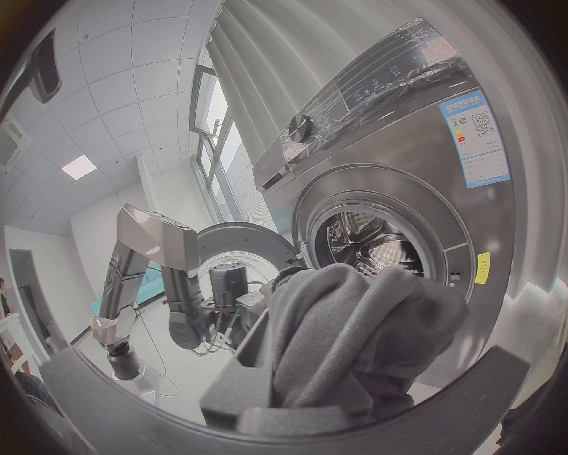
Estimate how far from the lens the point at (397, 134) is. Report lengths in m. 0.161 m
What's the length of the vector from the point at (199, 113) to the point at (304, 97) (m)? 2.463 m
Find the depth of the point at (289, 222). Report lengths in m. 0.473 m
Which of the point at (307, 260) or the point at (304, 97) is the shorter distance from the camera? The point at (307, 260)
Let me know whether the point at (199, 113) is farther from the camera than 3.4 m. No
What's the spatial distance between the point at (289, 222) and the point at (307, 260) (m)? 0.135 m
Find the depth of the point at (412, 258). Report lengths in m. 0.461 m
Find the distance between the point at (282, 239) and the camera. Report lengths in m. 0.462 m
